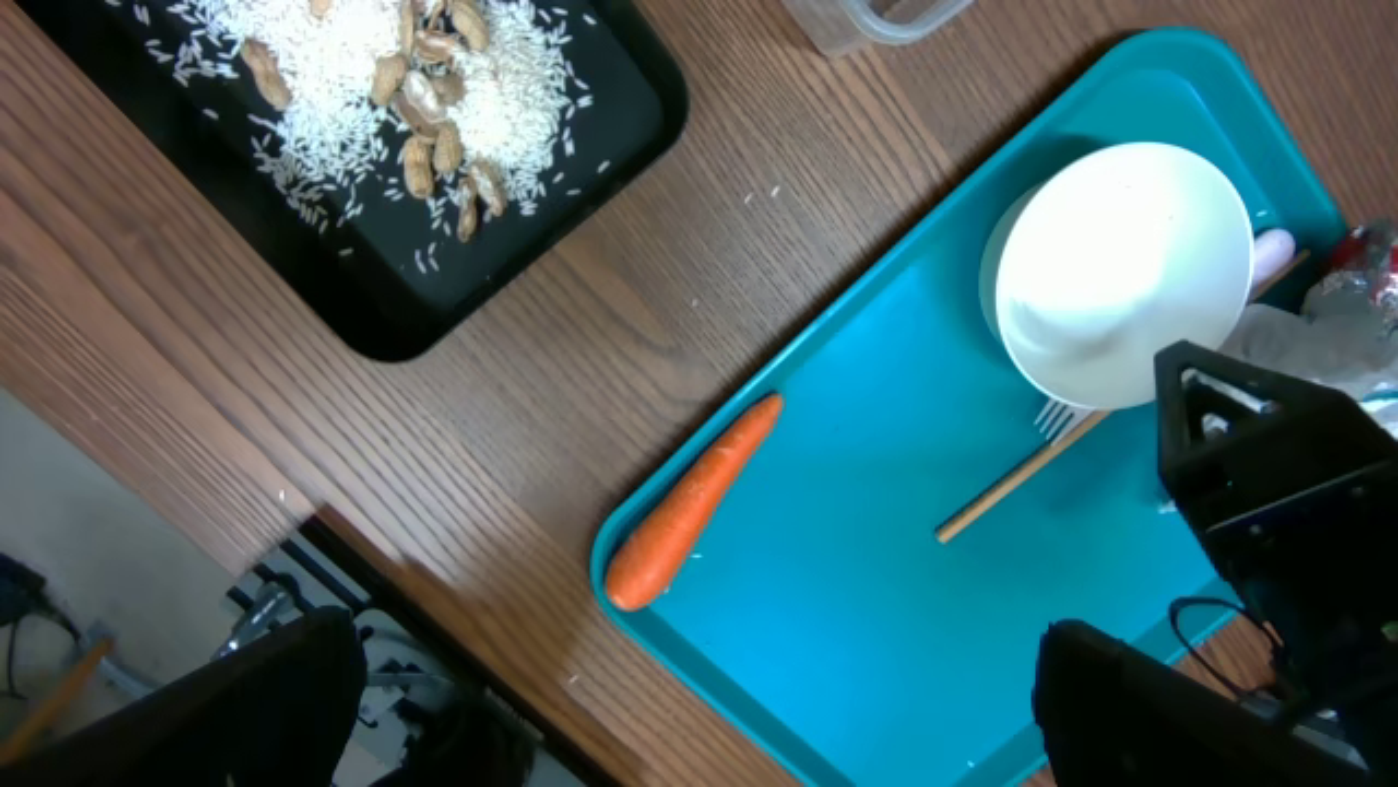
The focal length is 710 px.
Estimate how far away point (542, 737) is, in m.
0.405
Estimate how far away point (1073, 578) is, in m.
0.409
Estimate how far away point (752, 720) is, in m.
0.410
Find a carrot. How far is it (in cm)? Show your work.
Pixel: (658, 547)
Endpoints: (615, 605), (778, 394)
Size in the image = sqrt((778 - 615)^2 + (605 - 394)^2) = 267 px
Actual size: about 13.6 cm
Depth = focal length * actual size / size in the image = 710 * 13.6 / 267 = 36.2 cm
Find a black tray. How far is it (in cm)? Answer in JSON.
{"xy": [385, 304], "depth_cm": 34.2}
